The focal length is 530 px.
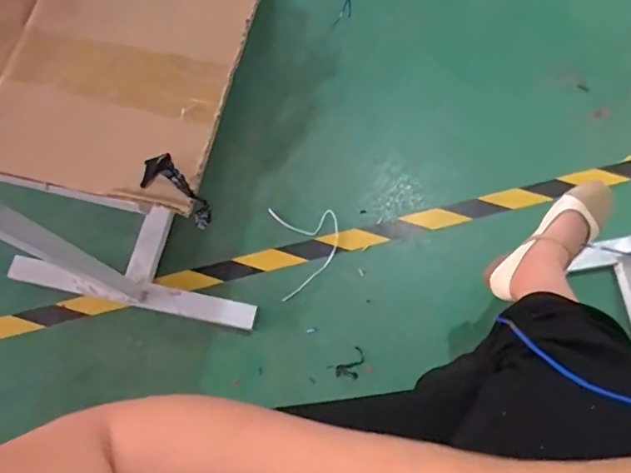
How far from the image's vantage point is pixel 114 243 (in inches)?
50.66

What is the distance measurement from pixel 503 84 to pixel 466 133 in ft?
0.376

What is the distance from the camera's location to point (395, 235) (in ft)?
3.463

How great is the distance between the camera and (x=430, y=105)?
3.411 ft

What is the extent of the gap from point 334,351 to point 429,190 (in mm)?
375

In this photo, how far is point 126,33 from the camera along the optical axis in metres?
0.470

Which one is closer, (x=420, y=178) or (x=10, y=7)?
(x=10, y=7)

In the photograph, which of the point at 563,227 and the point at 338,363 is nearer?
the point at 563,227

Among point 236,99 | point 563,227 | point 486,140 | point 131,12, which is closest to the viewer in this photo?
point 131,12

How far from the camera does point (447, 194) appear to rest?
3.522 feet

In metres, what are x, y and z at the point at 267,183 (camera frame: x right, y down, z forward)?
(-0.096, -0.106, 1.059)

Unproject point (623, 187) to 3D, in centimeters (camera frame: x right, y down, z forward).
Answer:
(63.9, -10.1, 108.9)

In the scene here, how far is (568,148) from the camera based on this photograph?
109.5cm

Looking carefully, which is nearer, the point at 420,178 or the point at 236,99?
the point at 236,99

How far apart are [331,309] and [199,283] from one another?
0.856 feet

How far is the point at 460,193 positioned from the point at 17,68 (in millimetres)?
829

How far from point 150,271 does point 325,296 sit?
34.8 cm

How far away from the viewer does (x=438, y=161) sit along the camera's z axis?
107.0cm

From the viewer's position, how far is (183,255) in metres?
1.051

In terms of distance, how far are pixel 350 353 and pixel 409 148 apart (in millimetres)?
424

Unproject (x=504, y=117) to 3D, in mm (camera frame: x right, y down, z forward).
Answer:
(379, -240, 1058)

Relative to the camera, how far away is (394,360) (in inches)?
39.94

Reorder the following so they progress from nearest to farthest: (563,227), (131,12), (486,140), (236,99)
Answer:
(131,12), (563,227), (236,99), (486,140)
